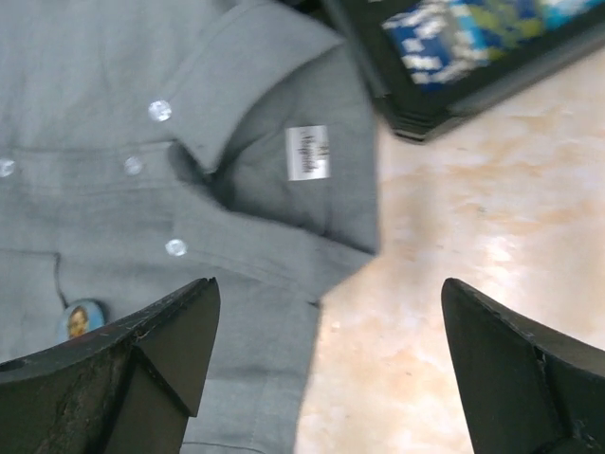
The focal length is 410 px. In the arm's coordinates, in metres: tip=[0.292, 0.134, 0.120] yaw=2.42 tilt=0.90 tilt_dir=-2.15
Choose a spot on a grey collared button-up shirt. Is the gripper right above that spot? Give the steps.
Grey collared button-up shirt: at (123, 107)
Going straight down, the gripper lands at: (358, 266)
Error right in the image ≈ -0.156 m
Error up in the image ≈ 0.103 m
Image right, in the arm's axes = (cos(yaw), sin(yaw)) = (cos(2.42), sin(2.42)) = (-0.751, 0.661)
Image up, in the arm's axes = (-sin(yaw), cos(yaw)) = (-0.661, -0.751)
Move = error right · image right + error up · image up = -0.156 · (-0.751, 0.661) + 0.103 · (-0.661, -0.751) = (0.049, -0.180) m
New position = tip + move = (0.292, 0.134) + (0.049, -0.180) = (0.341, -0.046) m
Distance to move = √(0.049² + (-0.180)²) = 0.187 m
Lined up (within 0.02 m)? 0.187 ≥ 0.02, so no
